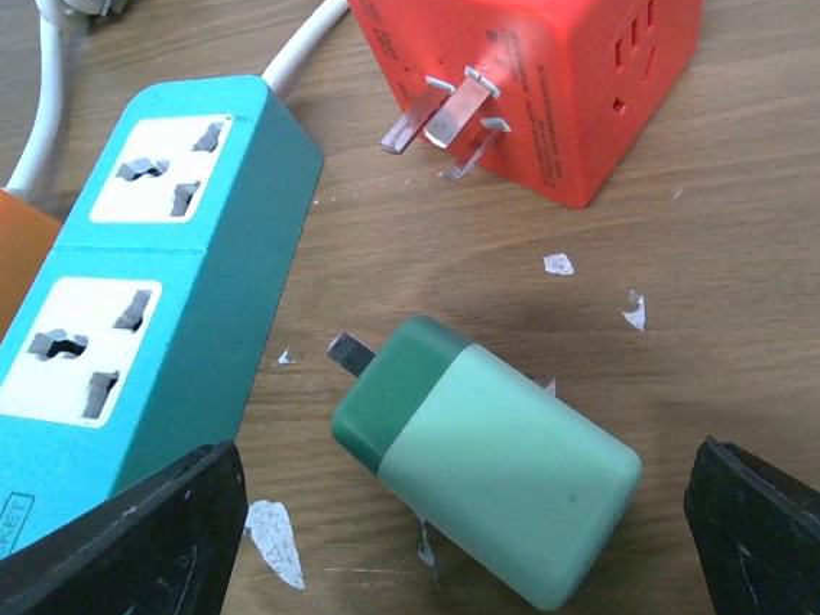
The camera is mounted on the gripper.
To set a cup down right next to the teal power strip near (136, 339), which side of the image should it go on, left or right?
Answer: left
Someone faces the lens and wants the green plug near (515, 476). Starting from the teal power strip near (136, 339), which way should they reach, their left or right?
Answer: left
A rangefinder aimed at the teal power strip near (136, 339) accidentally measured the green plug near (515, 476) instead. Is the resulting reading for the teal power strip near (136, 339) too high or too low?
Answer: too low
